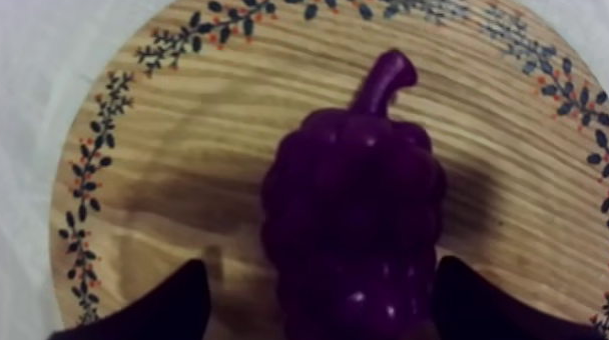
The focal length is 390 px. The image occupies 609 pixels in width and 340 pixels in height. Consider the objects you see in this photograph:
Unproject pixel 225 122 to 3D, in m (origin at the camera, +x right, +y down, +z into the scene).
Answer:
(-0.038, -0.023, 0.185)

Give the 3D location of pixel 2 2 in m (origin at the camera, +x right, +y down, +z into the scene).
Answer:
(-0.250, -0.140, 0.225)

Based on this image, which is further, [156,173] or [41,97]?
[41,97]

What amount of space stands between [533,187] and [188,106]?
0.577 feet

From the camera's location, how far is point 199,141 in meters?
0.188

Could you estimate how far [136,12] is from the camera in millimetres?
206

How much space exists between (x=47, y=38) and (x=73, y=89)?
0.174 feet

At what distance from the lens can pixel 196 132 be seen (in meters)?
0.187

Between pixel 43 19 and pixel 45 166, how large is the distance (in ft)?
0.354

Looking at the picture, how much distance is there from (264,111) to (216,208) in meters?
0.053

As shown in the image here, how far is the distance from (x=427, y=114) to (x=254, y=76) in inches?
3.27

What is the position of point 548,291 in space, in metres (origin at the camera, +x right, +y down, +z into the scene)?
(0.127, 0.063, 0.166)

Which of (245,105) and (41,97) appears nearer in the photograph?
(245,105)

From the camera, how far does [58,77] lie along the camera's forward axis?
218mm

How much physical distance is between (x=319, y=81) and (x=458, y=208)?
0.291ft

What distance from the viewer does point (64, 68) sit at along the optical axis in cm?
21.6

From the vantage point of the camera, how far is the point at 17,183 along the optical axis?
23.3cm

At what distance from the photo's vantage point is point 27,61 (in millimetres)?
223

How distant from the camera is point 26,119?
0.741ft

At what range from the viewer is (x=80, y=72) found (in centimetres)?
21.3
